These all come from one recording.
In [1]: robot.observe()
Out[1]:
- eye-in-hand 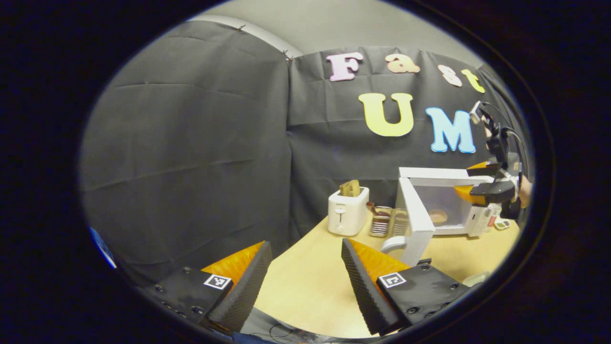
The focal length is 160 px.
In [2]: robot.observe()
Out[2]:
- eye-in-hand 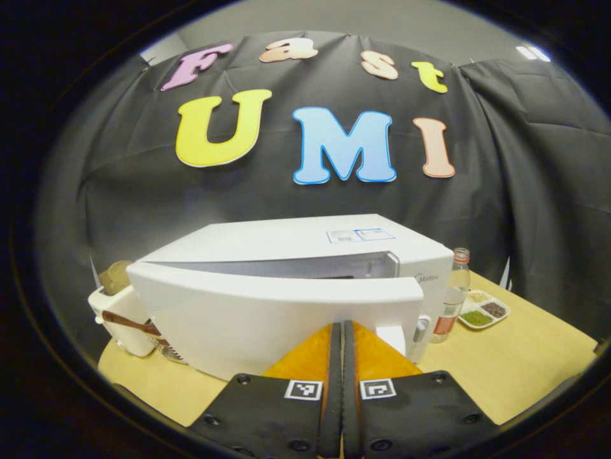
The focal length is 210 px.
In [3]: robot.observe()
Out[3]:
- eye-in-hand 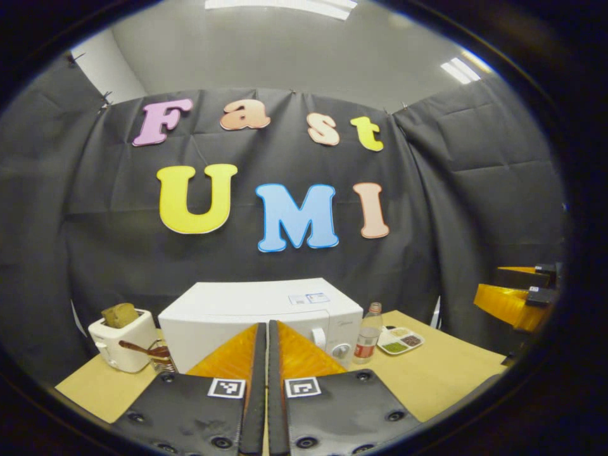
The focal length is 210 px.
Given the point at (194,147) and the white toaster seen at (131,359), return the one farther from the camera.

Of the point at (194,147) and the white toaster seen at (131,359), the more distant from the viewpoint is the point at (194,147).

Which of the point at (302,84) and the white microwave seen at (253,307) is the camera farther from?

For the point at (302,84) versus the white microwave seen at (253,307), the deeper object is the point at (302,84).

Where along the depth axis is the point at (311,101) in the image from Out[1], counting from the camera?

The point at (311,101) in the image from Out[1] sits 97.1 centimeters from the camera.

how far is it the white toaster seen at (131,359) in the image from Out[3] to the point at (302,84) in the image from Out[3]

Between the white toaster seen at (131,359) in the image from Out[3] and the point at (302,84) in the image from Out[3], the distance is 194.9 centimeters.

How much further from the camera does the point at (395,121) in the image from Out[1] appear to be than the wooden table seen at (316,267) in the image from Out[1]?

The point at (395,121) in the image from Out[1] sits deeper in the scene than the wooden table seen at (316,267) in the image from Out[1], by 40.3 centimeters.

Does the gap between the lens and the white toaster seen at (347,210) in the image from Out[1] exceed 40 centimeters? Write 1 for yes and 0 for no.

1

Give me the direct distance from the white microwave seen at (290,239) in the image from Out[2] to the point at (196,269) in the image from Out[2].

The distance separating the white microwave seen at (290,239) in the image from Out[2] and the point at (196,269) in the image from Out[2] is roughly 13.9 centimeters.

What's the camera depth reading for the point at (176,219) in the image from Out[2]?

Relative to the camera, the point at (176,219) in the image from Out[2] sits at a depth of 62.1 centimeters.

